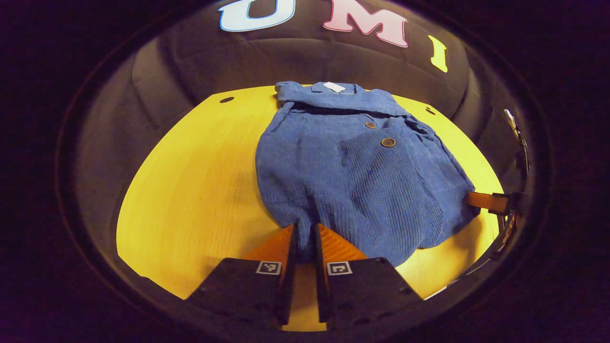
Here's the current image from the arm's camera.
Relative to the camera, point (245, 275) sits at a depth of 6.0 centimetres.
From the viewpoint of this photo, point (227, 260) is 7.2 centimetres away.
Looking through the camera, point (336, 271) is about 6.6 centimetres away.
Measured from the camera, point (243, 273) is 6.2 centimetres away.
